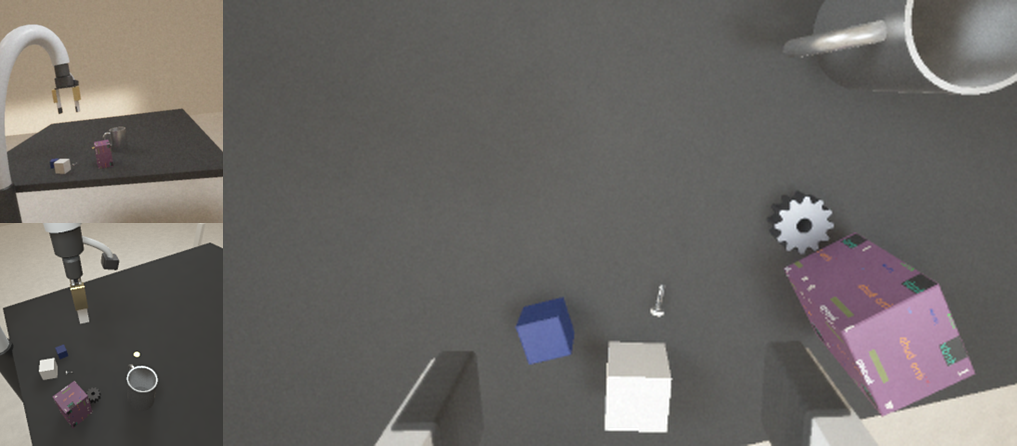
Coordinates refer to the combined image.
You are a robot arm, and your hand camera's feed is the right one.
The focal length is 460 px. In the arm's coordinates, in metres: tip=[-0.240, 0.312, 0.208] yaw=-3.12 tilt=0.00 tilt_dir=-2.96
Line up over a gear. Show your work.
Gear: at (806, 228)
Going straight down, the gripper lands at: (617, 198)
Gap right in the image: about 0.134 m
Gap up in the image: about -0.023 m
Image right, in the arm's axes = (cos(yaw), sin(yaw)) = (cos(-3.12), sin(-3.12)) = (-1.000, -0.022)
Image up, in the arm's axes = (-sin(yaw), cos(yaw)) = (0.022, -1.000)
Move = gap right * image right + gap up * image up = 0.134 * (-1.000, -0.022) + (-0.023) * (0.022, -1.000) = (-0.135, 0.020) m
New position = tip + move = (-0.240, 0.312) + (-0.135, 0.020) = (-0.375, 0.332) m
Length of the move = sqrt((-0.135)^2 + 0.020^2) = 0.136 m
Lined up before the move (within 0.02 m)? 0.136 >= 0.02, so no
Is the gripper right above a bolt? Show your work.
Bolt: at (658, 304)
Going straight down, the gripper lands at: (617, 198)
Gap right in the image: about 0.029 m
Gap up in the image: about -0.081 m
Image right, in the arm's axes = (cos(yaw), sin(yaw)) = (cos(-3.12), sin(-3.12)) = (-1.000, -0.022)
Image up, in the arm's axes = (-sin(yaw), cos(yaw)) = (0.022, -1.000)
Move = gap right * image right + gap up * image up = 0.029 * (-1.000, -0.022) + (-0.081) * (0.022, -1.000) = (-0.031, 0.080) m
New position = tip + move = (-0.240, 0.312) + (-0.031, 0.080) = (-0.271, 0.392) m
Length of the move = sqrt((-0.031)^2 + 0.080^2) = 0.086 m
Lined up (within 0.02 m)? 0.086 >= 0.02, so no
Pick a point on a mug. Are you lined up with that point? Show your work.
Mug: at (956, 14)
Going straight down, the gripper lands at: (617, 198)
Gap right in the image: about 0.204 m
Gap up in the image: about 0.115 m
Image right, in the arm's axes = (cos(yaw), sin(yaw)) = (cos(-3.12), sin(-3.12)) = (-1.000, -0.022)
Image up, in the arm's axes = (-sin(yaw), cos(yaw)) = (0.022, -1.000)
Move = gap right * image right + gap up * image up = 0.204 * (-1.000, -0.022) + 0.115 * (0.022, -1.000) = (-0.201, -0.119) m
New position = tip + move = (-0.240, 0.312) + (-0.201, -0.119) = (-0.441, 0.193) m
Length of the move = sqrt((-0.201)^2 + (-0.119)^2) = 0.234 m
Lined up (within 0.02 m)? 0.234 >= 0.02, so no
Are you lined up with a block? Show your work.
Block: at (546, 331)
Going straight down, the gripper lands at: (617, 198)
Gap right in the image: about -0.051 m
Gap up in the image: about -0.086 m
Image right, in the arm's axes = (cos(yaw), sin(yaw)) = (cos(-3.12), sin(-3.12)) = (-1.000, -0.022)
Image up, in the arm's axes = (-sin(yaw), cos(yaw)) = (0.022, -1.000)
Move = gap right * image right + gap up * image up = -0.051 * (-1.000, -0.022) + (-0.086) * (0.022, -1.000) = (0.049, 0.087) m
New position = tip + move = (-0.240, 0.312) + (0.049, 0.087) = (-0.191, 0.399) m
Length of the move = sqrt(0.049^2 + 0.087^2) = 0.100 m
Lined up (within 0.02 m)? 0.100 >= 0.02, so no
